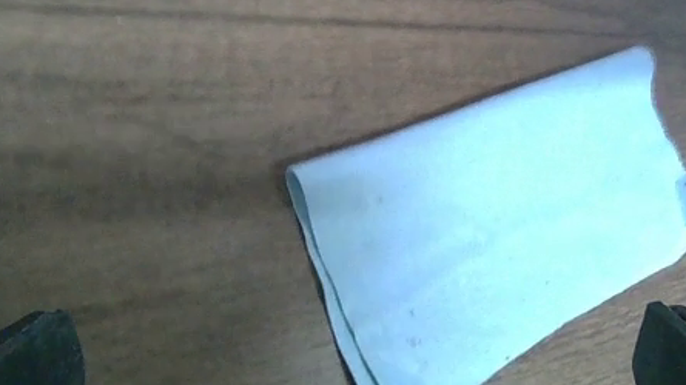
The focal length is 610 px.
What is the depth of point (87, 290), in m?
0.122
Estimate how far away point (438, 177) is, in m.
0.163
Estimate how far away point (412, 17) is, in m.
0.174
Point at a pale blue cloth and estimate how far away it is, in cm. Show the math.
Location: (466, 231)
Edges: (463, 108), (543, 338)
Apparent size = √((543 - 463)² + (338 - 108)²) = 244 px
True size ≈ 6.8 cm
Depth = focal length · true size / apparent size = 610 · 6.8 / 244 = 17.0 cm
